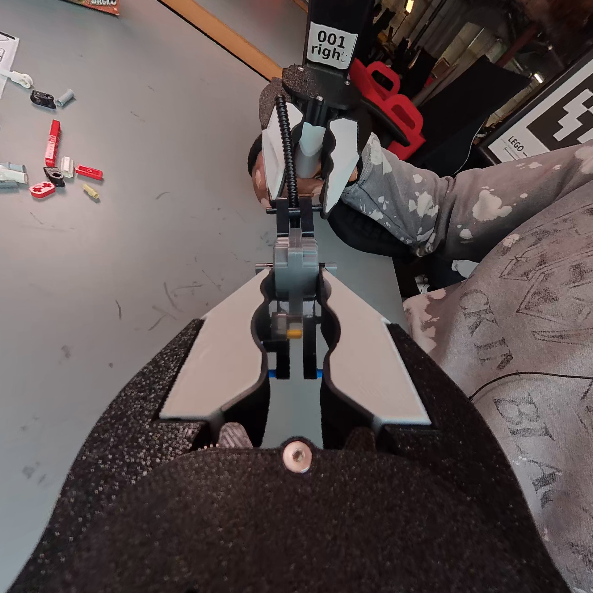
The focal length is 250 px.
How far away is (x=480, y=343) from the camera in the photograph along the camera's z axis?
0.830 feet

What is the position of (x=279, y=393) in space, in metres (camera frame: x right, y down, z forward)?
(-0.013, 0.076, 0.194)

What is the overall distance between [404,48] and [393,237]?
5.434 metres

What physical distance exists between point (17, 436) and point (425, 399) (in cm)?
17.8

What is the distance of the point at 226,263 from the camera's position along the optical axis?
0.233 metres

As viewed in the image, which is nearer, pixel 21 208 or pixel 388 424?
pixel 388 424

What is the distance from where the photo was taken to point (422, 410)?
6.5 centimetres

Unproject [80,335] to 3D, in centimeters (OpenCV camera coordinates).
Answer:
(-13.0, 2.3, 15.0)

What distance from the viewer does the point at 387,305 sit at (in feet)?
1.090

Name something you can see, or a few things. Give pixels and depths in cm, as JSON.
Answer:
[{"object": "lego assembly", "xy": [293, 266], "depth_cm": 12.7}]

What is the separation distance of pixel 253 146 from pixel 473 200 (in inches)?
12.76

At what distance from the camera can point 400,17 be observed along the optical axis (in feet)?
14.135

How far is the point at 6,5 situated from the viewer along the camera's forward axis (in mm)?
259

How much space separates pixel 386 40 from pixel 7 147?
6.033 m

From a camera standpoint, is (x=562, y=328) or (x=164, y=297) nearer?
(x=164, y=297)

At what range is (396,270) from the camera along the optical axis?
1.551 feet

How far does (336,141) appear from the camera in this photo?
0.196 metres

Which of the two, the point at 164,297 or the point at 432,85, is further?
the point at 432,85
